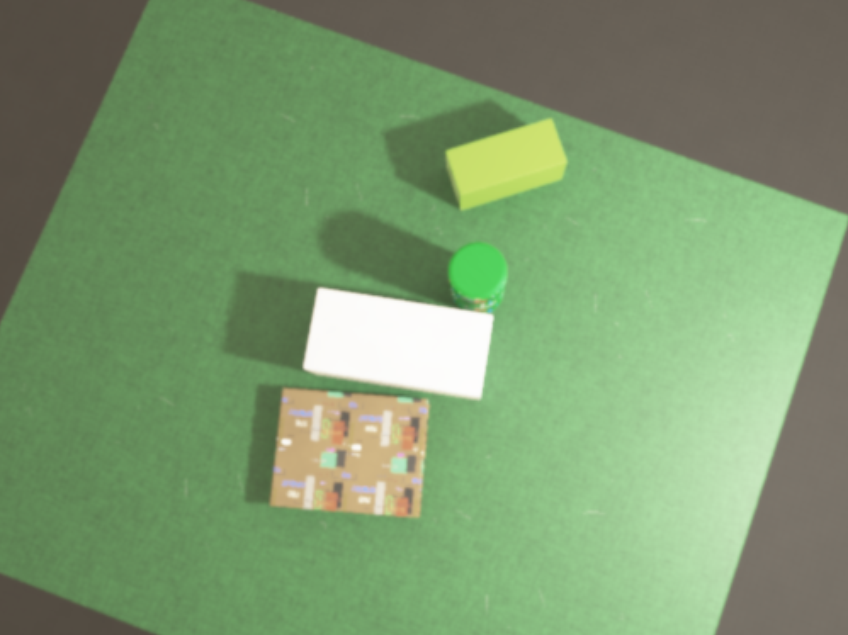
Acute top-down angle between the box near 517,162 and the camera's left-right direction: 17 deg
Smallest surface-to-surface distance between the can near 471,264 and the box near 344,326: 0.8 cm
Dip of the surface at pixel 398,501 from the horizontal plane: 0 deg
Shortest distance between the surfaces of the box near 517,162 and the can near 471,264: 7.5 cm
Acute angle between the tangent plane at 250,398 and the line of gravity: 90 deg
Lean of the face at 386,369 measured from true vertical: 90 deg
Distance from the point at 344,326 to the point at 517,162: 29.1 cm
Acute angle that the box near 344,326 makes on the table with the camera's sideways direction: 10 deg
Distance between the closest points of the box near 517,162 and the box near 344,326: 14.2 cm
